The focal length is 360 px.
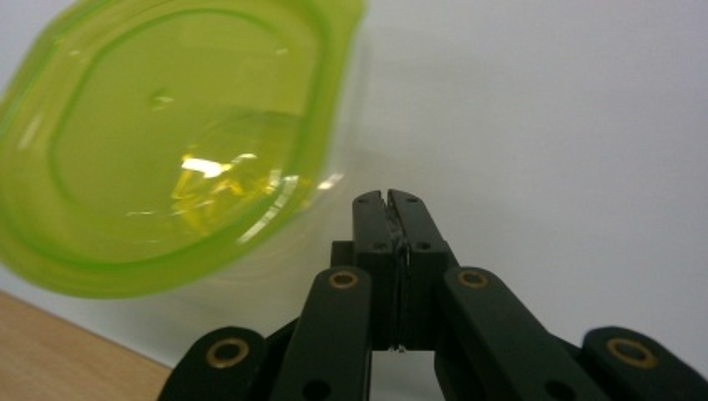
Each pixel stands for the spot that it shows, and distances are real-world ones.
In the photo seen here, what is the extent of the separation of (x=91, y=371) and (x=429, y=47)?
0.21 meters

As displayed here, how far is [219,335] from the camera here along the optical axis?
6.0 centimetres

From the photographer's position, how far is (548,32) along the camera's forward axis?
17.3 cm

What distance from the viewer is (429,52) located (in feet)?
0.59

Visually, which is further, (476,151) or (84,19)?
(84,19)

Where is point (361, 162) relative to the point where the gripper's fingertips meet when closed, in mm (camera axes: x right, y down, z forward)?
(-5, -24, 55)

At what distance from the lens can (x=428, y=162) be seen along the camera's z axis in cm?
16.1

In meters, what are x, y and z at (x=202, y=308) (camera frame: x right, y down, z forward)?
(-0.064, 0.046, 0.153)

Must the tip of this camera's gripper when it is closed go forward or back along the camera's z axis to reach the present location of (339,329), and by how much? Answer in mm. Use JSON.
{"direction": "back", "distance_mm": 54}

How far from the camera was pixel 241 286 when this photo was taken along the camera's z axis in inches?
6.14

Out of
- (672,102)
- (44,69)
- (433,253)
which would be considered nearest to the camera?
(433,253)

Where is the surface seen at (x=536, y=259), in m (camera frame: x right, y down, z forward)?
(0.071, 0.023, 0.141)

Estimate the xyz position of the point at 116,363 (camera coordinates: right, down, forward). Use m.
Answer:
(-0.100, 0.069, 0.152)

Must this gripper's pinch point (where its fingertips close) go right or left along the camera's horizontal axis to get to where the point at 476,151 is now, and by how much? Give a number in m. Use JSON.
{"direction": "right", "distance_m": 0.045}

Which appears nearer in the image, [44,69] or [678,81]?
[678,81]

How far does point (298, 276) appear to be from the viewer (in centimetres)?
15.5

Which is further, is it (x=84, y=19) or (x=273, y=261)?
(x=84, y=19)

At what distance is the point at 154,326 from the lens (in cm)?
15.6

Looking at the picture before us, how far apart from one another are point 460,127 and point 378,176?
0.04 meters

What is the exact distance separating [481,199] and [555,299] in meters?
0.05

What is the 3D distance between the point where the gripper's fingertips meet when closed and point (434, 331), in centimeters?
4.1

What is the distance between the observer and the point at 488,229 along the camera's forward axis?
14.7 cm

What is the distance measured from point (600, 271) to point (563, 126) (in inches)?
2.48

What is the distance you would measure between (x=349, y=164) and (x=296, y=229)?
0.04 meters

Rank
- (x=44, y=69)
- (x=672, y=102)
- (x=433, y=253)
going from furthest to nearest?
(x=44, y=69) → (x=672, y=102) → (x=433, y=253)

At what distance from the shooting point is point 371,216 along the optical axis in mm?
94
